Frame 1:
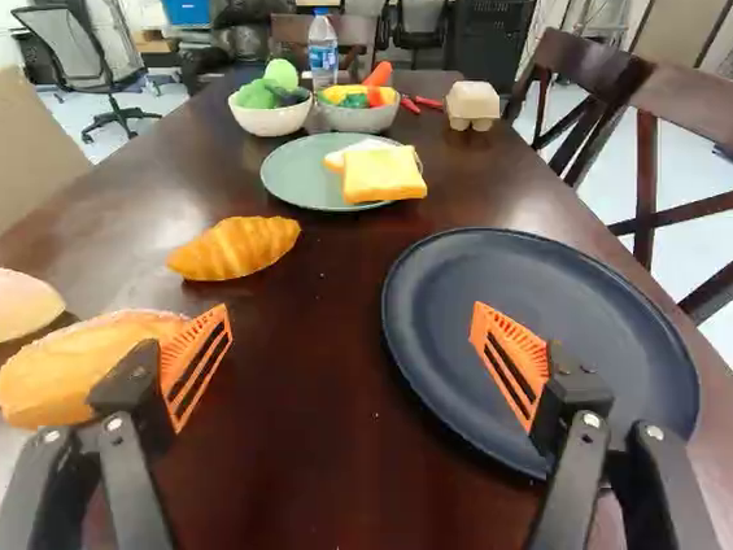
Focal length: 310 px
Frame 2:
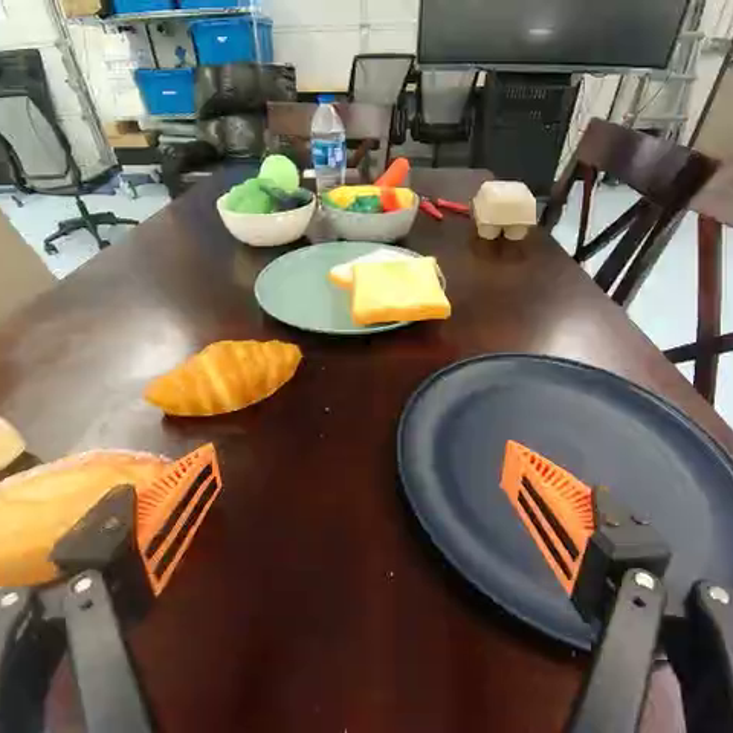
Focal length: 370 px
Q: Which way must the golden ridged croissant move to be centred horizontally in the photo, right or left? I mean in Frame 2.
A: Right
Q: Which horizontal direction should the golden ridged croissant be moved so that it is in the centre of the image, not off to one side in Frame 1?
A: Right
